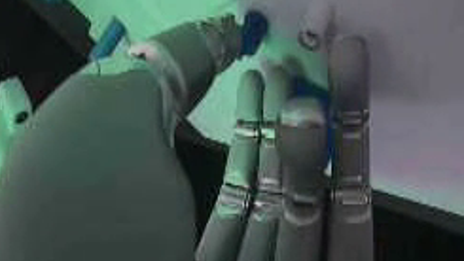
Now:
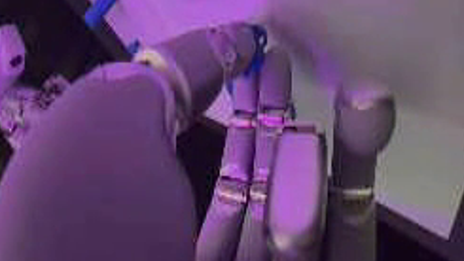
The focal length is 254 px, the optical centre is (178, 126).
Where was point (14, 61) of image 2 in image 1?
[18, 118]
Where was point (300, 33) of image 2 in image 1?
[368, 29]
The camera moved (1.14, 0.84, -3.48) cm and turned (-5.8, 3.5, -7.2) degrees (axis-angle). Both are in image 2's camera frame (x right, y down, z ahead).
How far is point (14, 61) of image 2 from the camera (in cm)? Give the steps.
In image 1: (18, 118)
Lens distortion: too large to triangulate
Estimated depth ≈ 29.9 cm
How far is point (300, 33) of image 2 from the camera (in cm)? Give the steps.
In image 1: (368, 29)
Lens distortion: too large to triangulate
Estimated depth ≈ 11.5 cm
